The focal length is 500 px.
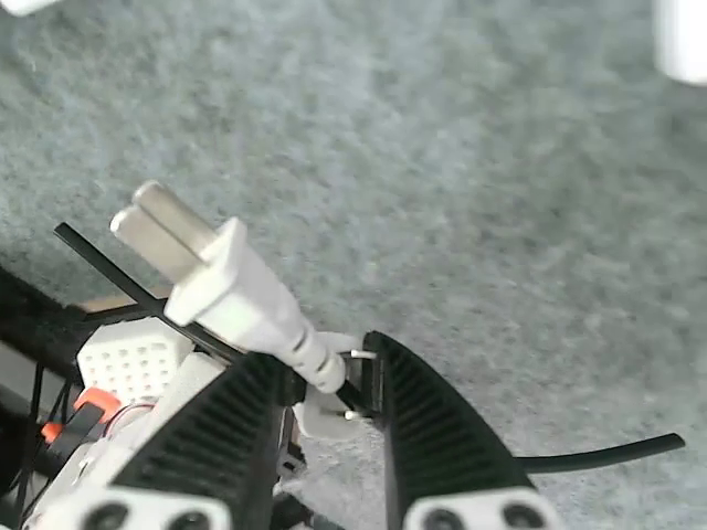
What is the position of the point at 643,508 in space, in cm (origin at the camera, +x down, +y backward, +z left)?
(11.8, -24.1, -13.5)

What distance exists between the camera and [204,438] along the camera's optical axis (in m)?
0.090

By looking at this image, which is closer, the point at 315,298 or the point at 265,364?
the point at 265,364

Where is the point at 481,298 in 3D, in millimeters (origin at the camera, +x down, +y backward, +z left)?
(13, -191, -44)

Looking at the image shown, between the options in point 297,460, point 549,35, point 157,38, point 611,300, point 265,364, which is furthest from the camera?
point 297,460

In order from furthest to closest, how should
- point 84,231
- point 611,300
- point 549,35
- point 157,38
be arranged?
point 84,231
point 611,300
point 157,38
point 549,35

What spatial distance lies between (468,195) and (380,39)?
5.7cm

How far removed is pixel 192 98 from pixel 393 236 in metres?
0.083

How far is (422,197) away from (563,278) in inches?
2.34

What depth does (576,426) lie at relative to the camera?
0.219m

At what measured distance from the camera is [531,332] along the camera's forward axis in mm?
196

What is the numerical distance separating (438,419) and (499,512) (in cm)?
2.3

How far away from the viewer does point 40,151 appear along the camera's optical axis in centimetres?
19.0

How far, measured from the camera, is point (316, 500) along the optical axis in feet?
0.959

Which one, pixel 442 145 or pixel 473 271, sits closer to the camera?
pixel 442 145

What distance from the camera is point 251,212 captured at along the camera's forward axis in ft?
0.617

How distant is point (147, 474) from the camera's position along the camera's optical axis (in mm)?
82

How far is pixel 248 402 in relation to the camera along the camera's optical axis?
101mm

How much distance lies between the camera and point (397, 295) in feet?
0.648

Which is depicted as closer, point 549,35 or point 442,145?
point 549,35

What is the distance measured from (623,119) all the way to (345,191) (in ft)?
0.292

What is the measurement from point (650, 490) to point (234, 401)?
222 mm

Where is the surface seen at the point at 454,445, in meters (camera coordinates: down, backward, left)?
(0.033, -0.091, -0.016)
